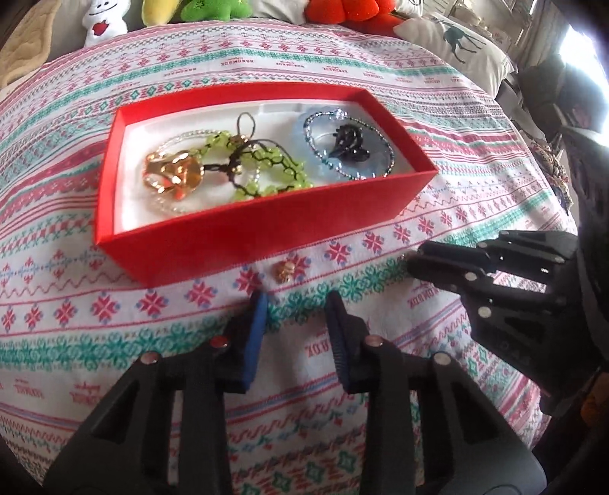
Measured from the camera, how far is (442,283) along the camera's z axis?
4.78 inches

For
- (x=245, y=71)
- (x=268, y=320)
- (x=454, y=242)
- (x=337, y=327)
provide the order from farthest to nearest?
(x=245, y=71) > (x=454, y=242) > (x=268, y=320) > (x=337, y=327)

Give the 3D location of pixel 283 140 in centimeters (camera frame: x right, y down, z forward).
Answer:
(-0.7, -5.9, 13.0)

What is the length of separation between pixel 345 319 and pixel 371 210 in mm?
70

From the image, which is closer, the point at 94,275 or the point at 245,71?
the point at 94,275

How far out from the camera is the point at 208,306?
11.2 centimetres

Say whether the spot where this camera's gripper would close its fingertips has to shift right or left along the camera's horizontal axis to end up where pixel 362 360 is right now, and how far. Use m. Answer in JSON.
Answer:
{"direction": "right", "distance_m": 0.024}

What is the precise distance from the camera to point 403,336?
0.407ft

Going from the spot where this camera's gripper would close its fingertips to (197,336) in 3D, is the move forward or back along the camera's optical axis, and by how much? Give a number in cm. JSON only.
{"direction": "back", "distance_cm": 2.8}

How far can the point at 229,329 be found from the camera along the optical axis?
8.7 centimetres

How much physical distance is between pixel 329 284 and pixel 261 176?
70 mm

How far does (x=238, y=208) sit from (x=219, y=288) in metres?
0.06

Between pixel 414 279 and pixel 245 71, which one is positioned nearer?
pixel 414 279

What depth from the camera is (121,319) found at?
92 millimetres

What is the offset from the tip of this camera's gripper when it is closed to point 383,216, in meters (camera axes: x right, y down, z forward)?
(0.061, -0.051, 0.022)

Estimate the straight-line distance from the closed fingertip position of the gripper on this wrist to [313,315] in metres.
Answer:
0.01

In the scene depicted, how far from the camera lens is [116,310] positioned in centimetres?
9.3

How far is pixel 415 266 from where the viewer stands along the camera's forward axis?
0.14 metres

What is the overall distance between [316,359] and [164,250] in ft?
0.29

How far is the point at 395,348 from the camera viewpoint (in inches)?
2.84

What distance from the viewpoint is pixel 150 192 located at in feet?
0.31

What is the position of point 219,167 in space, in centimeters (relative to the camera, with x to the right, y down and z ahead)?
(-3.4, -3.3, 10.0)

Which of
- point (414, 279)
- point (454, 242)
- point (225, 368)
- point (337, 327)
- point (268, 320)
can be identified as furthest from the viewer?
point (454, 242)

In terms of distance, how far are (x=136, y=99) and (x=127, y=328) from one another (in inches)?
7.73

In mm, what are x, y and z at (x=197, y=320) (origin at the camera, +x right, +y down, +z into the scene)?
(-49, 41, 107)

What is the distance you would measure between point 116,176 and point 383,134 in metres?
0.17

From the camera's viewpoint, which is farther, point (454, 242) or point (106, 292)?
point (454, 242)
